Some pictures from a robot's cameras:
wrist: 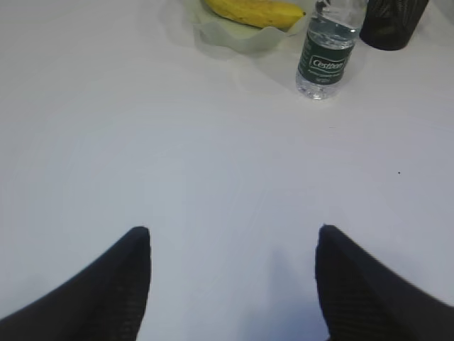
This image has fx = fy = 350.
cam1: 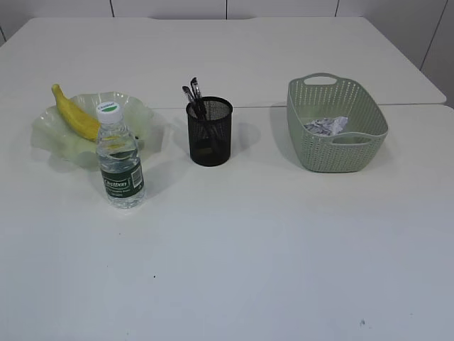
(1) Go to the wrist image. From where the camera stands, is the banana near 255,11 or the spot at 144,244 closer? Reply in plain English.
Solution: Should be the spot at 144,244.
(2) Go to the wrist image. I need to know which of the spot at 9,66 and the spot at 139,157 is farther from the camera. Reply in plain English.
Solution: The spot at 9,66 is farther.
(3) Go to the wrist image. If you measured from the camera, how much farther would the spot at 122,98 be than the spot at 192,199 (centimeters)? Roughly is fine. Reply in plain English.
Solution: Roughly 9 centimeters.
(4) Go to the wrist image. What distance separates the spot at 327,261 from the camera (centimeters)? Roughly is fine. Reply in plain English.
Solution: It's roughly 11 centimeters from the lens.
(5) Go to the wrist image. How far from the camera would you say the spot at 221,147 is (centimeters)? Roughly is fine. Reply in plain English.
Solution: Maybe 42 centimeters.
